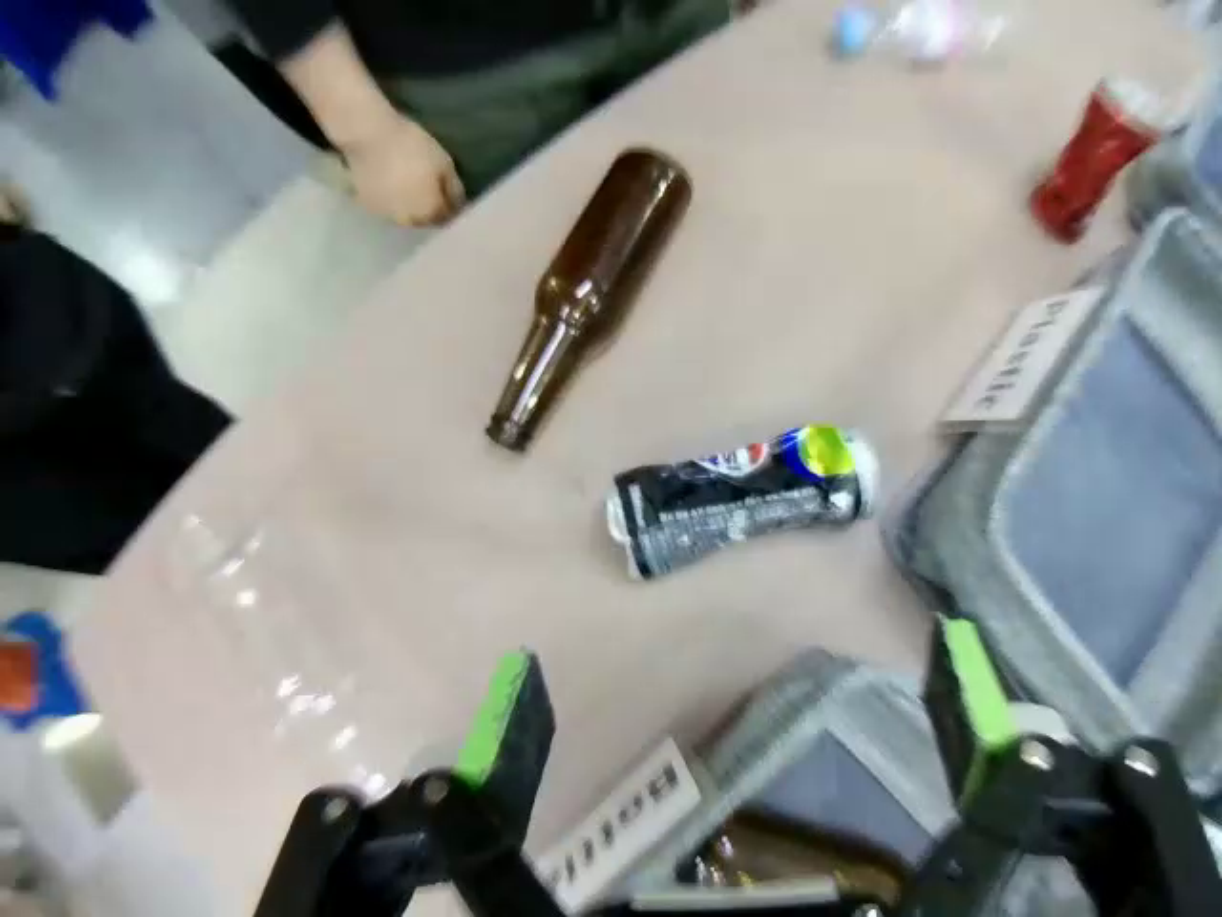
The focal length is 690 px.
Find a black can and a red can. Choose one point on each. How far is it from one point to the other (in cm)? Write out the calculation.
Black can: pixel (743, 501), depth ≈ 33.2 cm
Red can: pixel (1093, 157), depth ≈ 33.9 cm
Difference across the image ≈ 32.9 cm
Depth difference = 33.9 - 33.2 = 0.7 cm
Total distance = sqrt(difference across the image^2 + depth difference^2) = sqrt(32.9^2 + 0.7^2) = 32.9 cm
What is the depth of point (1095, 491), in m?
0.359
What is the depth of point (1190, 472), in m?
0.356
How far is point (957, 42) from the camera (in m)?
0.453
